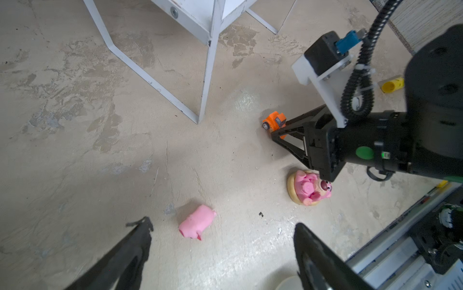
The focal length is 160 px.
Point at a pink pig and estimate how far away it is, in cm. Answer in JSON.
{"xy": [197, 222], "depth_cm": 20.5}
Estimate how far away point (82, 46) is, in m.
0.279
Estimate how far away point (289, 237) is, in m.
0.250
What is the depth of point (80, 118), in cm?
24.4
